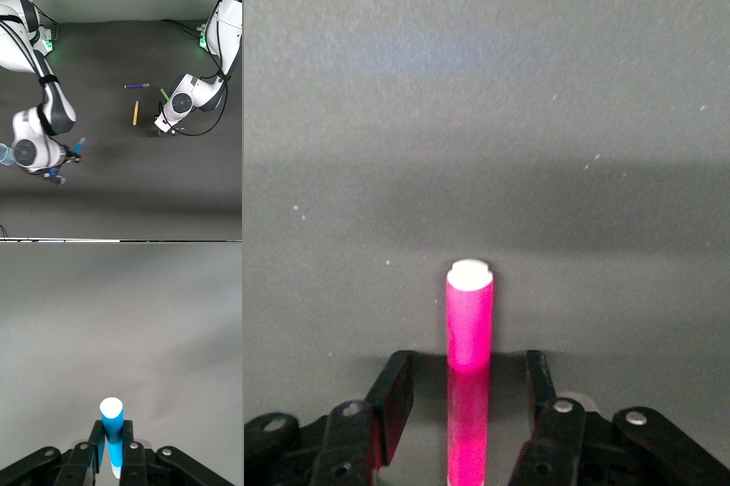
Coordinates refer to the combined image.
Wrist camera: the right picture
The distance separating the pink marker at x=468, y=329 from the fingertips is 3.8 centimetres.
